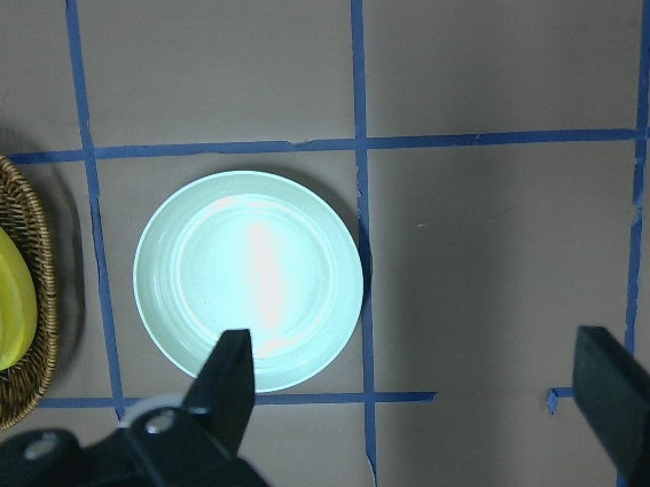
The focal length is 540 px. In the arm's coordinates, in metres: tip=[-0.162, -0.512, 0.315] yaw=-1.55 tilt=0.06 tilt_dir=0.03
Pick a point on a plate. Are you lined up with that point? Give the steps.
Plate: pixel (243, 250)
Going straight down, the gripper lands at: (395, 207)
Error right in the picture ≈ -0.134 m
Error up in the picture ≈ -0.036 m
Picture right, in the arm's axes = (cos(yaw), sin(yaw)) = (cos(-1.55), sin(-1.55)) = (0.021, -1.000)
Picture up, in the arm's axes = (-sin(yaw), cos(yaw)) = (1.000, 0.021)
Move = error right × picture right + error up × picture up = -0.134 × (0.021, -1.000) + (-0.036) × (1.000, 0.021) = (-0.039, 0.133) m
Goal = tip + move = (-0.162, -0.512) + (-0.039, 0.133) = (-0.201, -0.379) m
Distance to move = √((-0.039)² + 0.133²) = 0.139 m
Lined up (within 0.02 m)? 0.139 ≥ 0.02, so no
